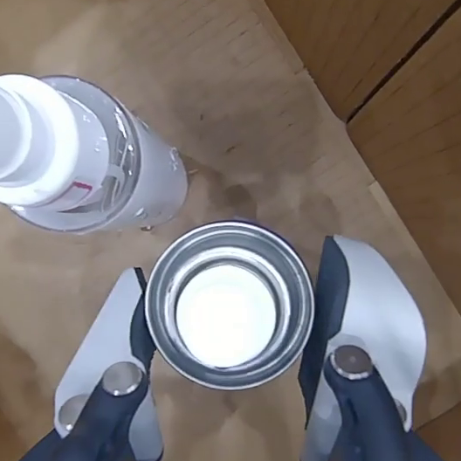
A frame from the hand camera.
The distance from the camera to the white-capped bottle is 84 millimetres.
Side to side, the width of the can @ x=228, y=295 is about 37 millimetres.
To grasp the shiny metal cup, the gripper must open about 37 millimetres.
